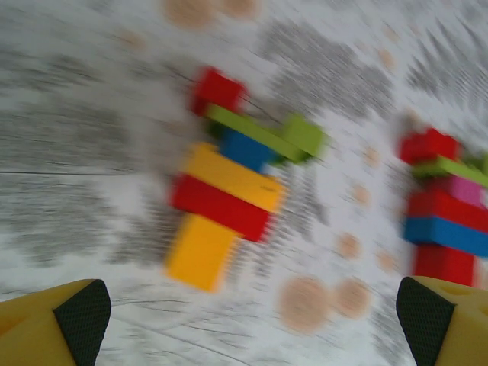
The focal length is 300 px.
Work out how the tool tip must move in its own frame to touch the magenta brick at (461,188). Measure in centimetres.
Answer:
Move the gripper 17.0 cm right, 3.5 cm down and 14.1 cm forward.
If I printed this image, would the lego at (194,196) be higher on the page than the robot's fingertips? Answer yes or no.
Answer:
Yes.
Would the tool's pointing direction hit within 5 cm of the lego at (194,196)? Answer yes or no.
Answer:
Yes
